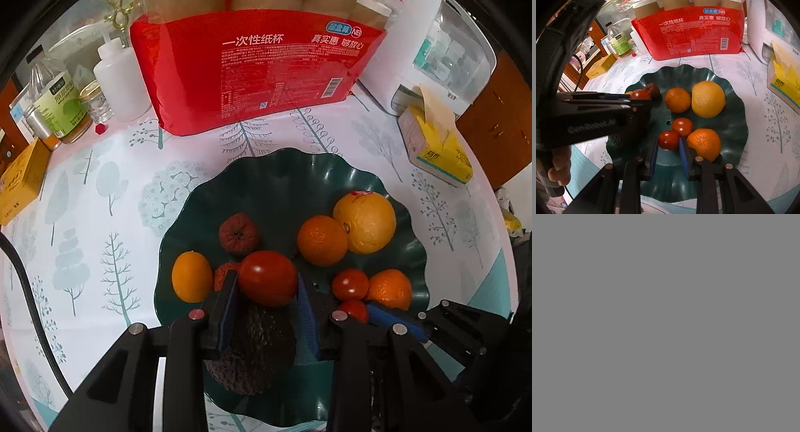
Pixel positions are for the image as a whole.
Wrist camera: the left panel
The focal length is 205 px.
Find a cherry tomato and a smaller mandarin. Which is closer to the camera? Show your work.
Cherry tomato: pixel (268, 277), depth ≈ 10.8 cm
Smaller mandarin: pixel (322, 240), depth ≈ 13.9 cm
Comparison: 10.8 < 13.9
Closer: cherry tomato
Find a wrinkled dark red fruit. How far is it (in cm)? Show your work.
Position in the image: (238, 233)
Edges: (222, 247), (255, 224)
Size in pixels = sqrt((255 - 222)^2 + (247 - 224)^2) = 40 px
Actual size ≈ 2.9 cm
Distance = focal length * actual size / size in pixels = 205 * 2.9 / 40 = 14.9 cm
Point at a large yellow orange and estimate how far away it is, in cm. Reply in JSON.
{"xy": [365, 223], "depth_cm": 14.1}
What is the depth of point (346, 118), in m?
0.249
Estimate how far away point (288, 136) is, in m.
0.223
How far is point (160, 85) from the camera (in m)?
0.133
